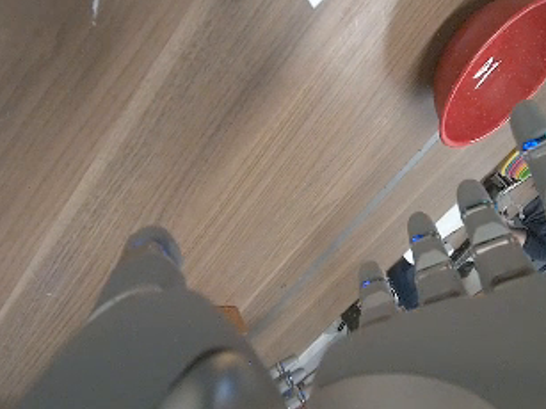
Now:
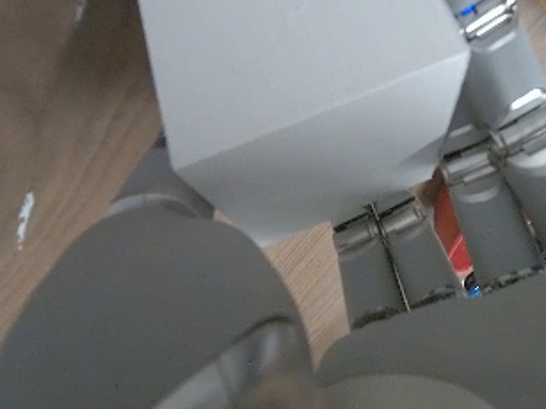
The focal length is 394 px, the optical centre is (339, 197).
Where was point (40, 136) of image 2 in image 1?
out of view
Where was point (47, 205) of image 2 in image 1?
out of view
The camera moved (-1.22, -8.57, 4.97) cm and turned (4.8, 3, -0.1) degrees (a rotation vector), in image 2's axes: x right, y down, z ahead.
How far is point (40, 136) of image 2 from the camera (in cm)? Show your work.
In image 1: out of view, so can't triangulate
Depth by eye ~ 13.5 cm
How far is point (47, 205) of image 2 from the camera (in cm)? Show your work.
In image 1: out of view, so can't triangulate
Depth by eye ~ 15.3 cm
